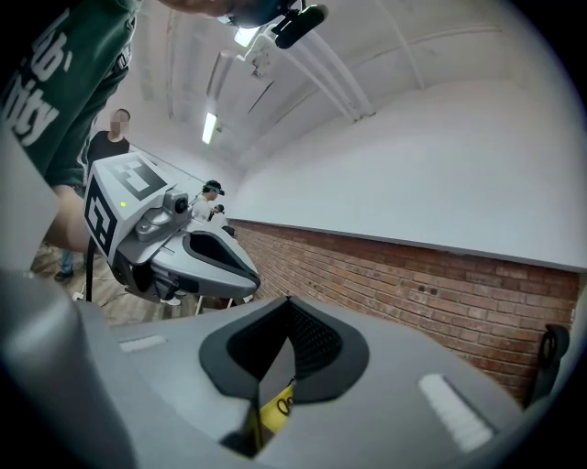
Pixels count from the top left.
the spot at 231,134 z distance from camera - 281 centimeters
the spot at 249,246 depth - 234 centimeters
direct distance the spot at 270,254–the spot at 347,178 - 127 centimeters
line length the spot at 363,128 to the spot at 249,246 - 233 centimeters
